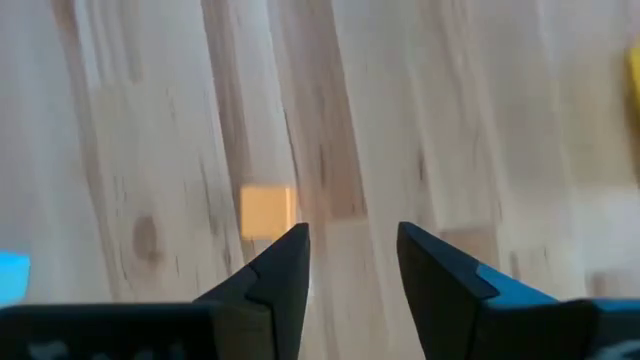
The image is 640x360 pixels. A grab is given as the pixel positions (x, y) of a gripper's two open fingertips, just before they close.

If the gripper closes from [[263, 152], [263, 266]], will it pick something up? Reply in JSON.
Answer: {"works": true}

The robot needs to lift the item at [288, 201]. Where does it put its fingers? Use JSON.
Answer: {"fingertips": [[233, 210], [314, 209]]}

